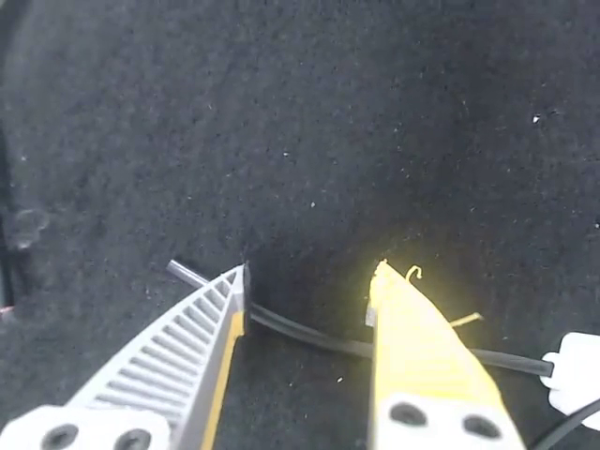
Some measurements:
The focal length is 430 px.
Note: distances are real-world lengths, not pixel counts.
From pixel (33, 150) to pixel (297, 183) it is 0.077 meters.
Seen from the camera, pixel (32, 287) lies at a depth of 0.123 meters.
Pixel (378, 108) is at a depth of 0.138 meters.
